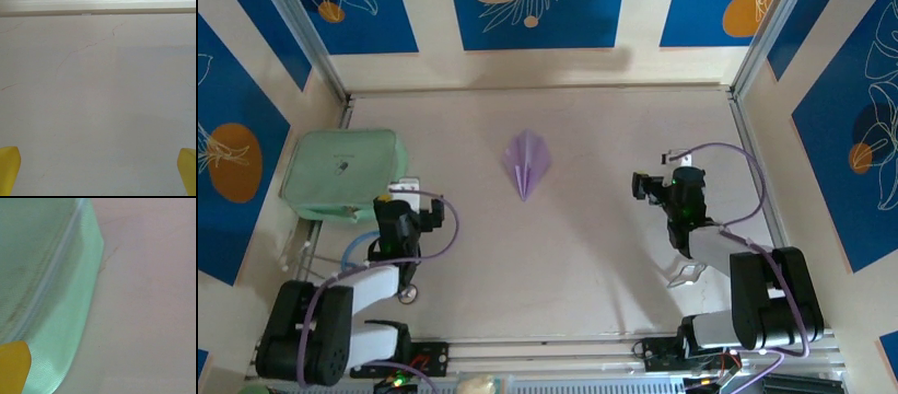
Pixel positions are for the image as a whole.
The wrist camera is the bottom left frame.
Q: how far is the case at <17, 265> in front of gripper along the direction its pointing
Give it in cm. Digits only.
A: 6.5
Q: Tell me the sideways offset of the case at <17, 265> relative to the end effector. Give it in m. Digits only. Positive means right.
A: -0.081
